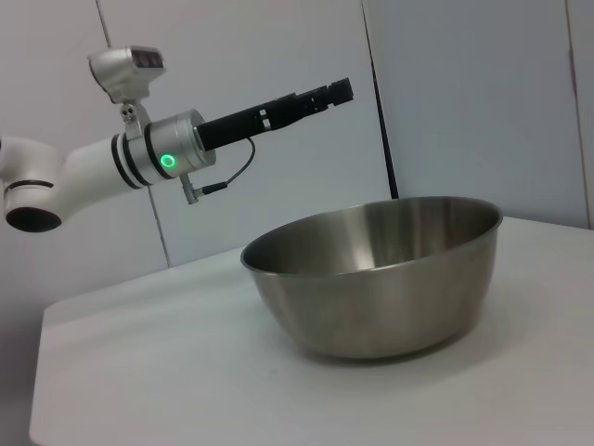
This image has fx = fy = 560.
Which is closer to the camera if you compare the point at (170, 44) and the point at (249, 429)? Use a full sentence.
Of the two, the point at (170, 44) and the point at (249, 429), the one nearest the camera is the point at (249, 429).
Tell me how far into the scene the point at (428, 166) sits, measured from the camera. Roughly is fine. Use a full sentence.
The distance from the camera to the point at (428, 166) comes out to 36 inches.
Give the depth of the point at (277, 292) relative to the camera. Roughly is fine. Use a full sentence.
The point at (277, 292) appears at a camera distance of 17 inches.
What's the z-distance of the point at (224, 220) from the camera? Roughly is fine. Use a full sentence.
The point at (224, 220) lies at roughly 36 inches from the camera.
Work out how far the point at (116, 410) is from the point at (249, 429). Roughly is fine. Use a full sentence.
The vector from the point at (116, 410) to the point at (249, 429) has a length of 5 inches.
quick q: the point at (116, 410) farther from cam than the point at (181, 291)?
Nope.
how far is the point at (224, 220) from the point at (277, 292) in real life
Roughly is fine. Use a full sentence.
The distance of the point at (277, 292) from the point at (224, 220) is about 19 inches.
